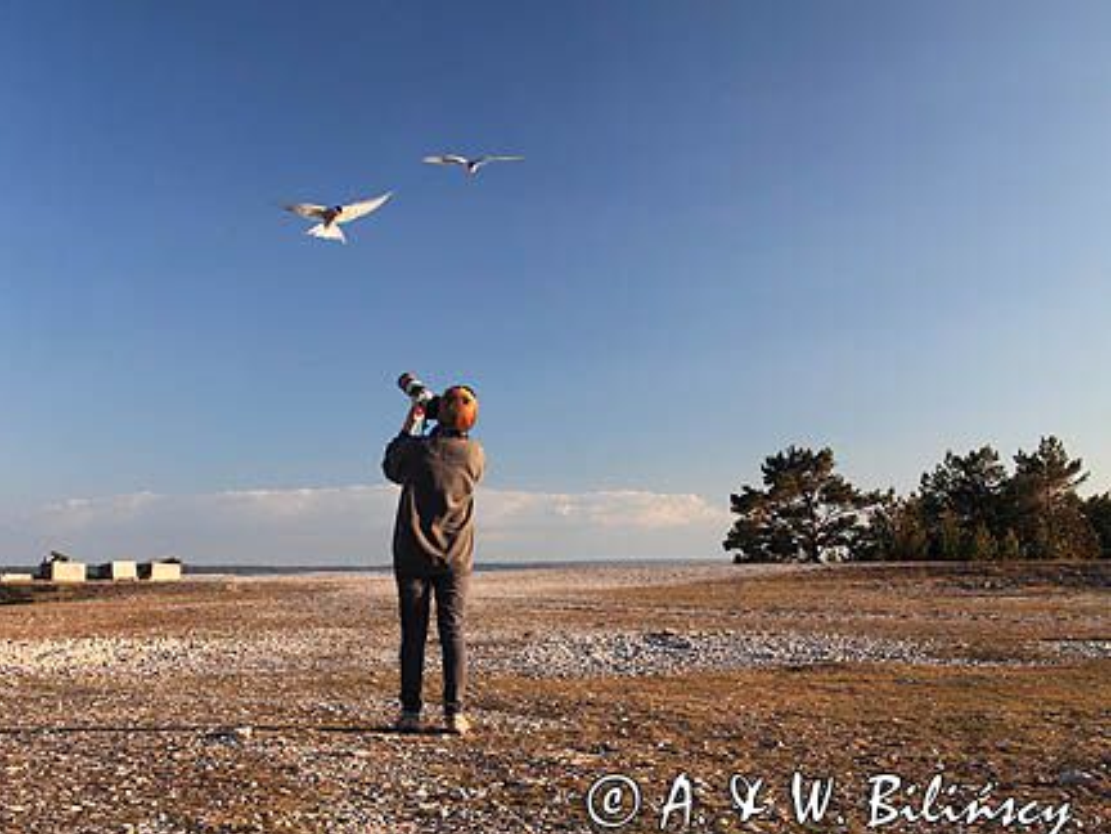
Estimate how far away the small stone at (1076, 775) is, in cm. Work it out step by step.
Edges: (1057, 777), (1094, 777)
Actual size ~ 23.0 cm
Size in the image = 1094 - 1057 = 37 px
Focal length ~ 1040 px
Depth = focal length * actual size / size in the image = 1040 * 23.0 / 37 = 646.5 cm
